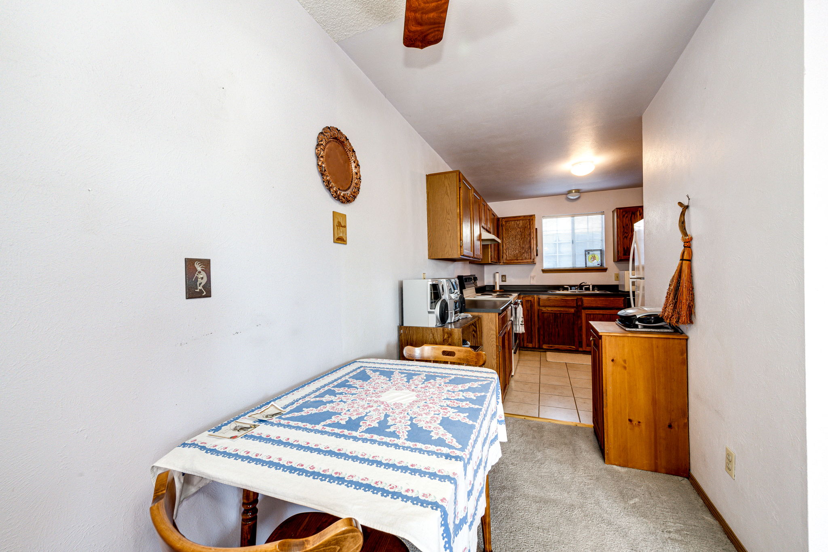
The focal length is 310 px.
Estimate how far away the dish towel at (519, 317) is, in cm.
405.9
